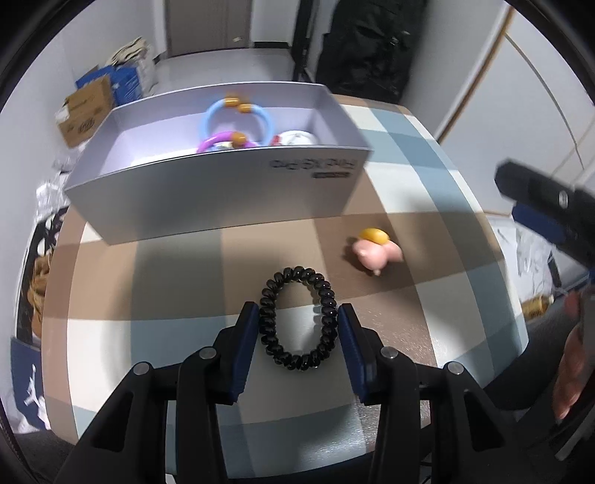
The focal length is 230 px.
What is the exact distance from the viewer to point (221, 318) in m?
0.120

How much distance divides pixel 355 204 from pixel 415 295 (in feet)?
0.267

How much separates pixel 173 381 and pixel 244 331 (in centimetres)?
3.7

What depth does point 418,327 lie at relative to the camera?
5.16 inches

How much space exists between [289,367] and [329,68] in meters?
0.577

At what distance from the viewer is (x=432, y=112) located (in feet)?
1.103

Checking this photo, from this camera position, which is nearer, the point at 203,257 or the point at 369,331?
the point at 369,331

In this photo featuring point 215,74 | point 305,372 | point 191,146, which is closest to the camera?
point 305,372

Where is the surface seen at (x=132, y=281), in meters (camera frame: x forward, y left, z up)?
(0.119, 0.105, -0.018)

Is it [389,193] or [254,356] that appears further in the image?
[389,193]

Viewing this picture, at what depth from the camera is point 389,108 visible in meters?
0.275

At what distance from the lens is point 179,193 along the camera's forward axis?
0.108 meters

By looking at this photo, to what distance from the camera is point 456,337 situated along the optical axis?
5.10 inches

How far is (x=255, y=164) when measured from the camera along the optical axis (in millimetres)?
105

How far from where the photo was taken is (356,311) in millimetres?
132

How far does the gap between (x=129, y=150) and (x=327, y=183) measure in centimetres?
17.9

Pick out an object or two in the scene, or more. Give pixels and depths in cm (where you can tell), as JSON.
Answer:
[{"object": "grey box", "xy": [223, 185], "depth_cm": 11.3}, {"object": "pink pig charm", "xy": [376, 251], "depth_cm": 12.9}, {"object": "checked tablecloth", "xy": [428, 178], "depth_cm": 20.5}, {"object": "dark blue bag", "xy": [28, 384]}]

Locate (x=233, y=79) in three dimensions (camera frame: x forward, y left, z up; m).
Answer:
(1.097, 0.399, 1.098)
